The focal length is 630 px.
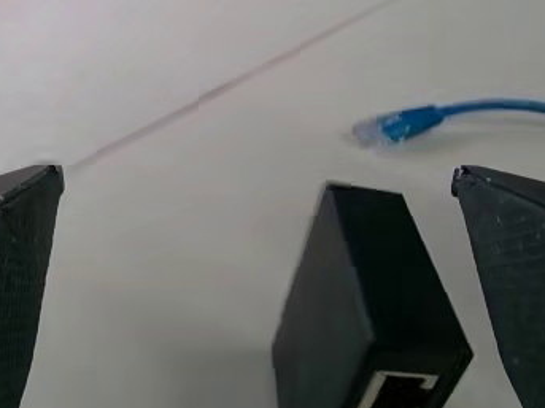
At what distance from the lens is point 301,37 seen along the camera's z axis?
37.4 centimetres

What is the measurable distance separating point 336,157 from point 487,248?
17.2 centimetres

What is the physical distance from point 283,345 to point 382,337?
5.5 centimetres

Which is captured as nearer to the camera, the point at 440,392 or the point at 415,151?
the point at 440,392

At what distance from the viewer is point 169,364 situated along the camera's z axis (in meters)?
0.168

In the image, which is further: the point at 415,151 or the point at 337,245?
the point at 415,151

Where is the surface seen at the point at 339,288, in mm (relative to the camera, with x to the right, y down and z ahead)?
(14, 18, 139)

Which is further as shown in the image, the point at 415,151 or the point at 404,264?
the point at 415,151

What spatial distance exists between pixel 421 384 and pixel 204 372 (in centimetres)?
6.4

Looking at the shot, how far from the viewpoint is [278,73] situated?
0.329 metres

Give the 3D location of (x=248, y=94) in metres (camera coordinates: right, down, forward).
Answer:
(-0.012, -0.053, 0.303)

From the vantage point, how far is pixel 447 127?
0.992ft

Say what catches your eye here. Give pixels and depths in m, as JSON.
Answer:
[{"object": "small black box", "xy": [367, 359], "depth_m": 0.121}]

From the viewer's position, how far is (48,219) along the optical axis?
0.302ft

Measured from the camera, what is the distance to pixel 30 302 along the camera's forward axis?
83 mm

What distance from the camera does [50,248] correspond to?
95 millimetres

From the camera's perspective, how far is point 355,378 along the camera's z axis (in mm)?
124
